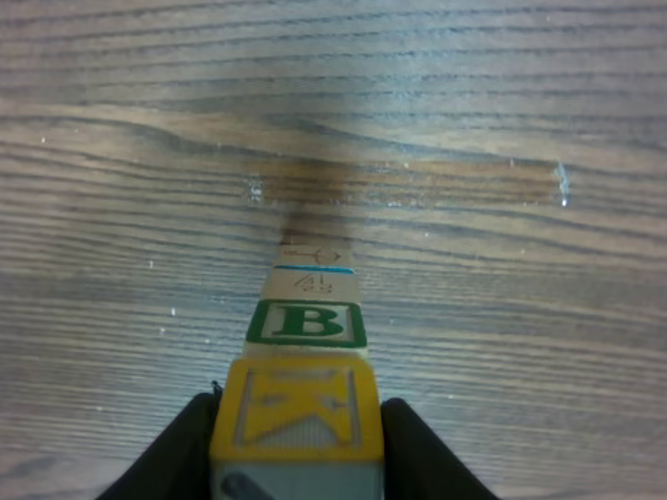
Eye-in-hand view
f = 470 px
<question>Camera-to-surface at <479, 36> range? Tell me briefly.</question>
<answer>7.0 inches or so.</answer>
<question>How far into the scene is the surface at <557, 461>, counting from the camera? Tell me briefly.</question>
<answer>Roughly 8.9 inches.</answer>
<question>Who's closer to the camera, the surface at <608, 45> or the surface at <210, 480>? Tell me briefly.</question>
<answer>It looks like the surface at <210, 480> is nearer.</answer>
